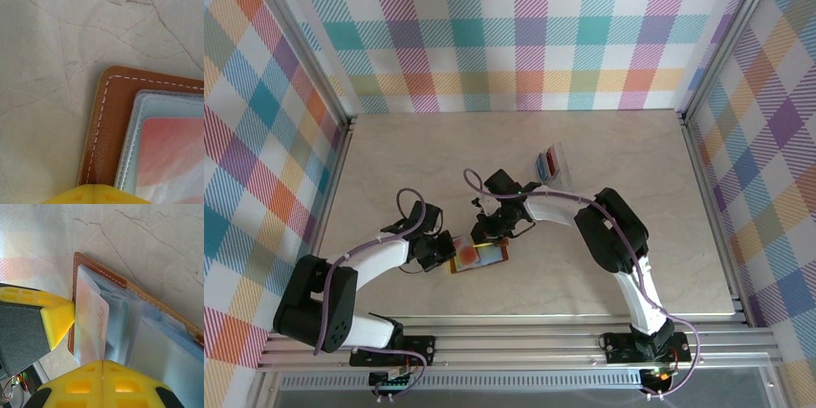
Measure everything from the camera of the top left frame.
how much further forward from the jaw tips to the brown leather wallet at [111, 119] roughly 0.5 cm
